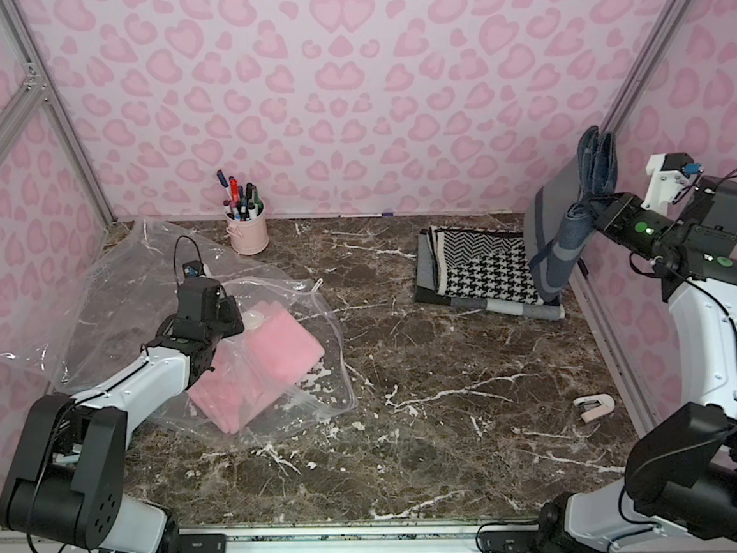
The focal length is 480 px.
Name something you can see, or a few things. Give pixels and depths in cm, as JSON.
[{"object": "grey black checked blanket", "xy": [547, 312], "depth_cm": 100.8}, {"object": "pink metal pen cup", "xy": [251, 238], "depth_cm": 112.5}, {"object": "blue capped pen", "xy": [220, 176], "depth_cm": 109.0}, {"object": "white pink bag clip", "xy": [593, 407], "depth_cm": 88.7}]
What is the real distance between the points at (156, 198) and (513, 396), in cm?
94.6
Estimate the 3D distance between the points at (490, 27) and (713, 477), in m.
0.797
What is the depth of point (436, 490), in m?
0.818
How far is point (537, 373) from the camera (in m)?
0.957
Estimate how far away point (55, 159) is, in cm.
104.2
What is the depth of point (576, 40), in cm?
93.1
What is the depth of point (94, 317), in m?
1.048
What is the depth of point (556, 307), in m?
1.027
